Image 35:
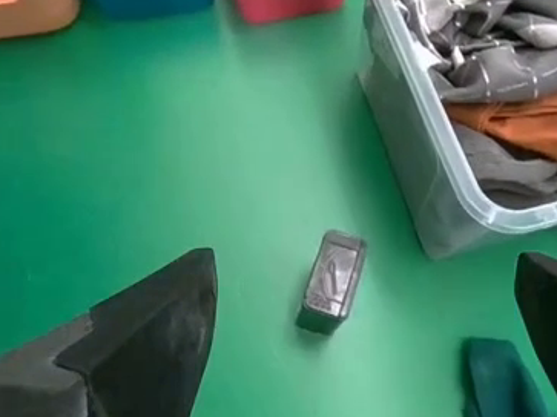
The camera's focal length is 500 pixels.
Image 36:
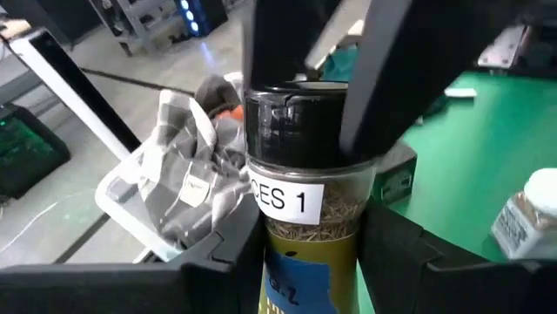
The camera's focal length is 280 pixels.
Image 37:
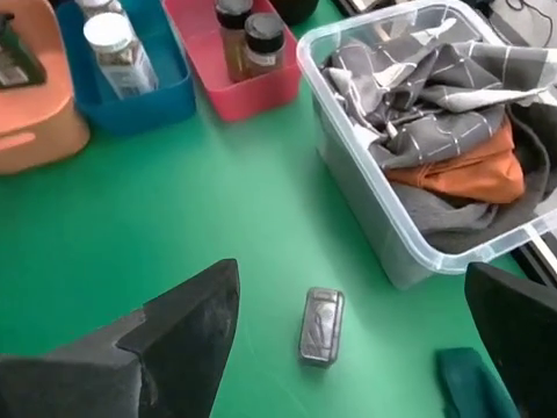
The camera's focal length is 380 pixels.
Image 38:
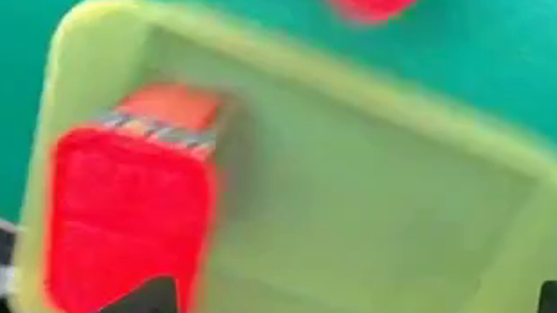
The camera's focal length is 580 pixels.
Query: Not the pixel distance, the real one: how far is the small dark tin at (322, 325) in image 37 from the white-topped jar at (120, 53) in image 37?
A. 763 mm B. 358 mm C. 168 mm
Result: B. 358 mm
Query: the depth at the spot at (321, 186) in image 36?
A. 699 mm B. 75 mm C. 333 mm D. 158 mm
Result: B. 75 mm
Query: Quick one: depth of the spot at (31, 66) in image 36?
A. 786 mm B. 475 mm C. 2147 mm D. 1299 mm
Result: D. 1299 mm
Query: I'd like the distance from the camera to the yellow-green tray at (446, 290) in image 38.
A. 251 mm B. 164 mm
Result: A. 251 mm
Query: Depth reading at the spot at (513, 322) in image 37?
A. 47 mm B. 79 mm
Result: B. 79 mm
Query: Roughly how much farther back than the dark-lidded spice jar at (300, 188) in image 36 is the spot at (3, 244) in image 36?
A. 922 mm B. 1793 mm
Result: B. 1793 mm
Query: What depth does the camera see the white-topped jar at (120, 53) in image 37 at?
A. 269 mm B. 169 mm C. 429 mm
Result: C. 429 mm
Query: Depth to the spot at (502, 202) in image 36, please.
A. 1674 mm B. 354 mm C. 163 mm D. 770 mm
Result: B. 354 mm
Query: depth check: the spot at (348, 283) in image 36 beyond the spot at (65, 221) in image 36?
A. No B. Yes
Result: A. No
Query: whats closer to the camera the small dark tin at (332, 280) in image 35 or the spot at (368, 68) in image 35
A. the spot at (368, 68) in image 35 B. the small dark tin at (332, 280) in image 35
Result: B. the small dark tin at (332, 280) in image 35
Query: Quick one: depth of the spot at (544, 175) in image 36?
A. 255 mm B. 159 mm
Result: A. 255 mm
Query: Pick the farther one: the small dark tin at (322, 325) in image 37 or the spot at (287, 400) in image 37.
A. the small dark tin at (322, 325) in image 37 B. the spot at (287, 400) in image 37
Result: B. the spot at (287, 400) in image 37
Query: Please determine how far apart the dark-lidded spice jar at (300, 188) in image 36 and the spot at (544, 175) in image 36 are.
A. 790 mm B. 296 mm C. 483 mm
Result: B. 296 mm
